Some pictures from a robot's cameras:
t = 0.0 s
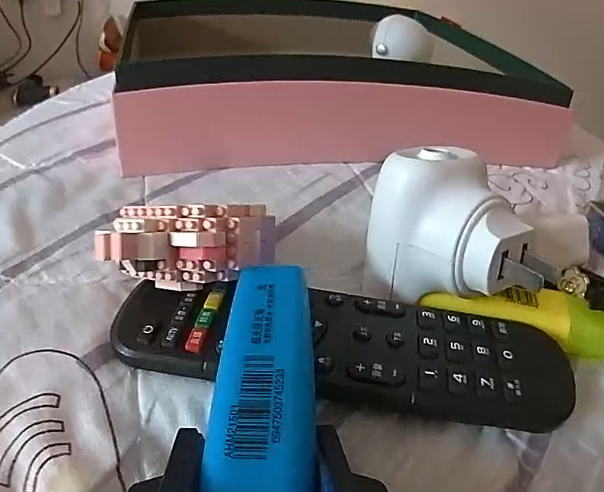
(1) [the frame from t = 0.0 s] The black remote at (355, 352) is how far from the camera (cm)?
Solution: Approximately 13.4 centimetres
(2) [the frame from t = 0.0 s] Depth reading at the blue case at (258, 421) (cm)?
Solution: Approximately 9.8 centimetres
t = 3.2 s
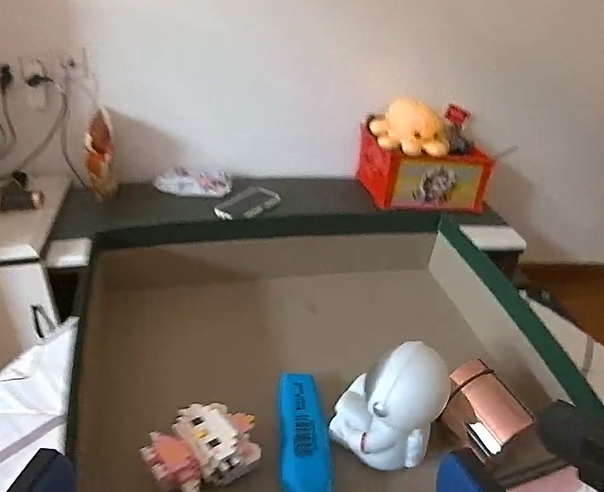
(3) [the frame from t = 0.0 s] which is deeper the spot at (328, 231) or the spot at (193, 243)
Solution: The spot at (328, 231)
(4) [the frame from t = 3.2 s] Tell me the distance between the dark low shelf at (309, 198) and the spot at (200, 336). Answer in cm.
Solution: Approximately 92.7 centimetres
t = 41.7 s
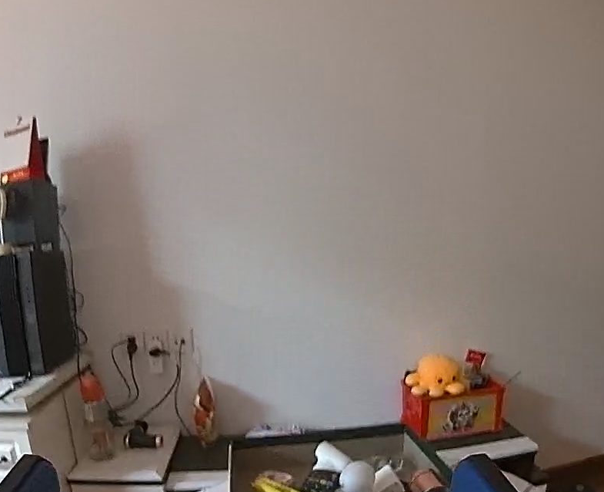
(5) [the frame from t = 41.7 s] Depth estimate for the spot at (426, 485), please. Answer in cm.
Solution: Approximately 52.0 centimetres
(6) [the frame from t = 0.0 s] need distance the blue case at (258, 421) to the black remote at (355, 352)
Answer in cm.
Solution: Approximately 4.4 centimetres
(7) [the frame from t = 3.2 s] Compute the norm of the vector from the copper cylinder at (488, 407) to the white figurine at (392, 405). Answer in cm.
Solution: Approximately 6.3 centimetres
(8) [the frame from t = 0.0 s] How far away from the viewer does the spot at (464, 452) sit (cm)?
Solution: Approximately 12.1 centimetres
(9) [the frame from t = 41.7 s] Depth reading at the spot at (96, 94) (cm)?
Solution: Approximately 154.7 centimetres
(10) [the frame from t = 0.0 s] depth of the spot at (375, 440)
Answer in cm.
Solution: Approximately 12.2 centimetres
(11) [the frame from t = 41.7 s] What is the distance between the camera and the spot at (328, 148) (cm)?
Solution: Approximately 162.7 centimetres
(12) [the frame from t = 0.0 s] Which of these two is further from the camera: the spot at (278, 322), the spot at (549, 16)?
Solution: The spot at (549, 16)
